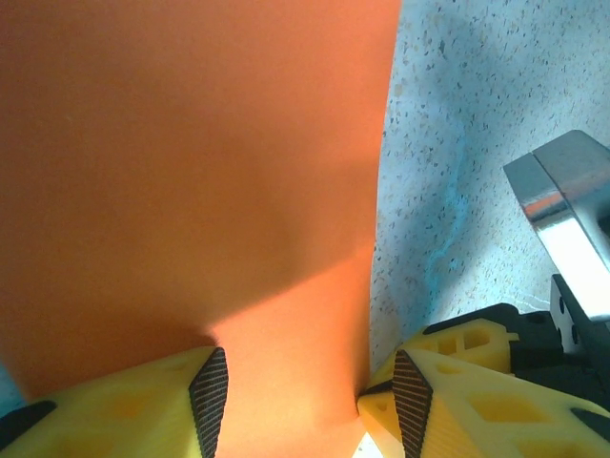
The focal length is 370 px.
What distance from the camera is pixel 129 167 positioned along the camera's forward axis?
0.219ft

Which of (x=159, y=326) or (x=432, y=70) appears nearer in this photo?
(x=159, y=326)

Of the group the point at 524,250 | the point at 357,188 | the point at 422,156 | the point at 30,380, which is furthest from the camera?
the point at 524,250

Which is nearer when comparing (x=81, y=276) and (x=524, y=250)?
(x=81, y=276)

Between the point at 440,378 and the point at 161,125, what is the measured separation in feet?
0.23

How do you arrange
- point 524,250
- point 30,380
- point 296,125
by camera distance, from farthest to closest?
point 524,250 > point 296,125 > point 30,380

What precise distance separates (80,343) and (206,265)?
0.03 metres

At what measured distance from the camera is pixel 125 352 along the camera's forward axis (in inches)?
3.00

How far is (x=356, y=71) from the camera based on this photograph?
0.10m

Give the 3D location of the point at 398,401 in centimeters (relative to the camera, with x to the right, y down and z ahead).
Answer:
(2.3, 4.2, 8.9)

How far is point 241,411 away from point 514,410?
7.2 cm

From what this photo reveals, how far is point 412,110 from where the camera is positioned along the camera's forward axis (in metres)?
0.12

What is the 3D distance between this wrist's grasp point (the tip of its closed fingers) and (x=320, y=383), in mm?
43

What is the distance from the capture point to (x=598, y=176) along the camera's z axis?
0.09m

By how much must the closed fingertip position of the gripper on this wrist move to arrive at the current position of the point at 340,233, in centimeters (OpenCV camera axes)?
(1.0, -3.3, 2.2)

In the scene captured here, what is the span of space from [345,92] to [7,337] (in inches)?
3.53

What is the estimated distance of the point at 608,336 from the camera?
118 mm

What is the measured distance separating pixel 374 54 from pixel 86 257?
87mm

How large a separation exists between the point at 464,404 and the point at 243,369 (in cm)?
6.0

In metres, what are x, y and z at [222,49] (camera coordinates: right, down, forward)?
(-0.016, -0.035, 0.072)

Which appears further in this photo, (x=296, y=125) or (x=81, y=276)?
(x=296, y=125)

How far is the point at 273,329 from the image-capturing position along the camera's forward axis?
0.347 ft

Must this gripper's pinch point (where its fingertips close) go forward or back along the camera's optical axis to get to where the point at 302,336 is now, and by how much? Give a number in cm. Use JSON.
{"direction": "forward", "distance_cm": 2.3}

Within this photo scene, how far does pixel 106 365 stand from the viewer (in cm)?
7.4

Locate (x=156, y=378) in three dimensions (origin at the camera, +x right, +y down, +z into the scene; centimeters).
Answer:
(-2.9, 2.9, 7.2)

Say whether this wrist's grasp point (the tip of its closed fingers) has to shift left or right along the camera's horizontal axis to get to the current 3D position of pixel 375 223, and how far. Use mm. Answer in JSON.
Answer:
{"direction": "right", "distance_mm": 23}

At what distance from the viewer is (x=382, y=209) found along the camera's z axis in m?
0.13
